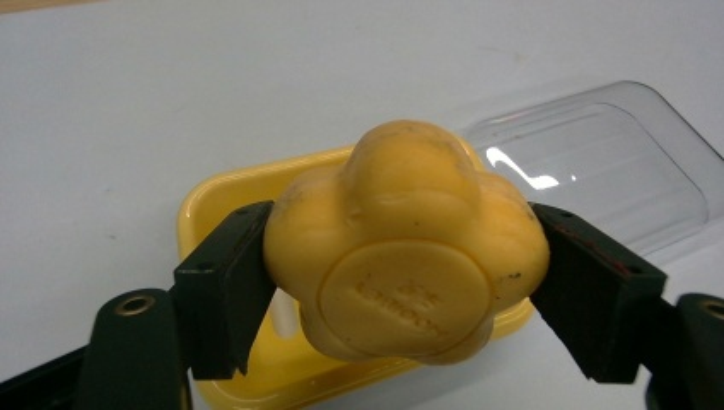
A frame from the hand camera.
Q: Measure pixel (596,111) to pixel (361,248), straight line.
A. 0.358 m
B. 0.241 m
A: A
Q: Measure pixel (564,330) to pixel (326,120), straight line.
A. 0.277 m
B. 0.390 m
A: A
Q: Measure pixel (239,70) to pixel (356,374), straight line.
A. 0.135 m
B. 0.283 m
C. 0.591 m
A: B
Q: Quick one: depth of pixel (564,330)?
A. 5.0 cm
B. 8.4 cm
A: B
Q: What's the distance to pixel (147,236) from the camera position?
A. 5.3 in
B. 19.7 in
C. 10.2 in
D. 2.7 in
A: C
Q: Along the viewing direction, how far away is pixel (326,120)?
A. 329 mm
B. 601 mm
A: A
